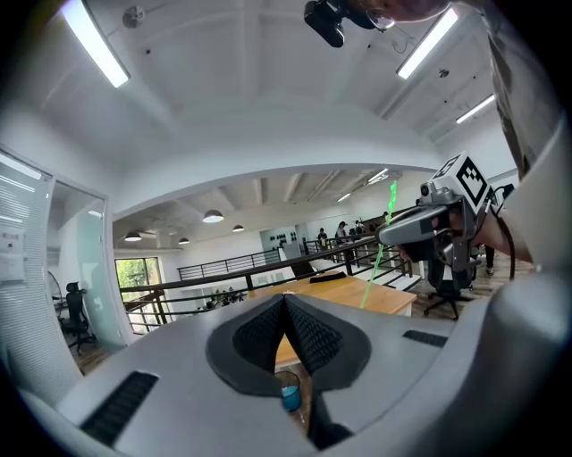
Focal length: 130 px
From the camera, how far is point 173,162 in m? 1.45 m
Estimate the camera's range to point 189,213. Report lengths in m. 5.38 m
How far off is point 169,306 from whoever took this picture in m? 4.52 m
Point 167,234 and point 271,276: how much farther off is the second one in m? 2.67 m
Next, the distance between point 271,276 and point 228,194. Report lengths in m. 4.55 m
